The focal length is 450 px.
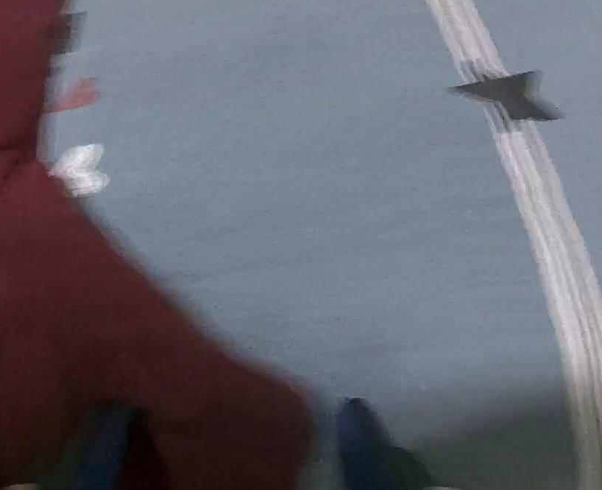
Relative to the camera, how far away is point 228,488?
0.112 metres

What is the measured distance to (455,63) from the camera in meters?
0.152

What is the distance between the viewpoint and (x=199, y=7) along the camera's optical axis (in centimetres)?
17.2

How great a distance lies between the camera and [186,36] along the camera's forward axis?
16.6cm

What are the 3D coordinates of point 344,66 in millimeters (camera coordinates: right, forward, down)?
(17, 153, -63)

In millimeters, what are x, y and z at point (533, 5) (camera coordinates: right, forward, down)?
(107, 164, -108)

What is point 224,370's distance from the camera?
0.412ft

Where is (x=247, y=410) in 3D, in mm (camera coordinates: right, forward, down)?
(-14, 121, 46)

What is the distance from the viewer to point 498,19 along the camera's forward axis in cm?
16.1

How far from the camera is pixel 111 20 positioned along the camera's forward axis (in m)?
0.177

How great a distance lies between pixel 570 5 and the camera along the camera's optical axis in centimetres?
16.6

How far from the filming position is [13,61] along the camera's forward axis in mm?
173

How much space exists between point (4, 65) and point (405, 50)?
0.178m
